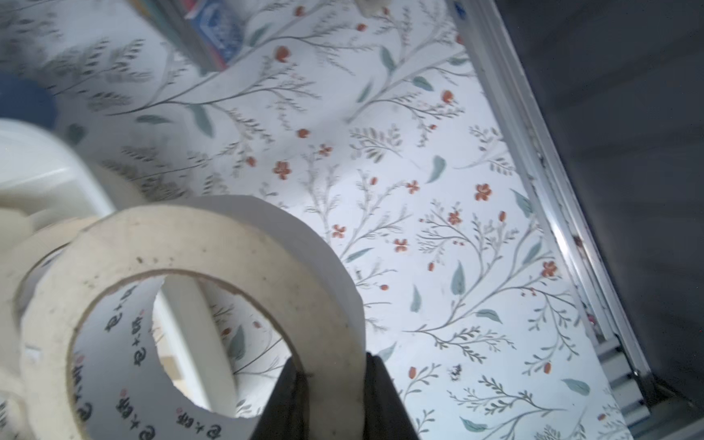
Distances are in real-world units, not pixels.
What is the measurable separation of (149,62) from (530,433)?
514mm

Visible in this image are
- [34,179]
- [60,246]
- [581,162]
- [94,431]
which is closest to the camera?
[94,431]

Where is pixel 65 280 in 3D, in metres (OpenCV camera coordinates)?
(-0.086, 0.017, 0.078)

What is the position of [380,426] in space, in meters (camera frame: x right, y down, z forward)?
(0.007, 0.049, 0.070)

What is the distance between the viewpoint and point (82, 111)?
0.840 feet

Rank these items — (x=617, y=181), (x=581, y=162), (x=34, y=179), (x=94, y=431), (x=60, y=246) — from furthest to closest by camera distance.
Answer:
(x=581, y=162), (x=617, y=181), (x=34, y=179), (x=60, y=246), (x=94, y=431)

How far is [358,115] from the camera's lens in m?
0.269

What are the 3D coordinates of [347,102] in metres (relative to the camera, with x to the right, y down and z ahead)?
(-0.006, -0.108, 0.268)

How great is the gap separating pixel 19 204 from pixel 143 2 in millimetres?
229

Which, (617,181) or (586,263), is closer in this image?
(617,181)

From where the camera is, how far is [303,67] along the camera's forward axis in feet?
0.868

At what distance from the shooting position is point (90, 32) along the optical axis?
0.253 meters

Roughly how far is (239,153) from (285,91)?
0.239 feet

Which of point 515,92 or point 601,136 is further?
point 515,92

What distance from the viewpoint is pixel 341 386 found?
0.078 m

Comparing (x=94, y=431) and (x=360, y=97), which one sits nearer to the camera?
(x=94, y=431)

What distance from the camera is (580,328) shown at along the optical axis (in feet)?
0.936

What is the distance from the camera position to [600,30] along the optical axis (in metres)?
0.233

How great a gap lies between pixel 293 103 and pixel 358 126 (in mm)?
68

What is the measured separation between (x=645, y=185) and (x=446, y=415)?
27.1 cm

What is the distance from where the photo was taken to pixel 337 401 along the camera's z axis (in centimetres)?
7.9

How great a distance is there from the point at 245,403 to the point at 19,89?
0.353 meters

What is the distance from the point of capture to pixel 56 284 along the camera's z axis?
0.256 ft
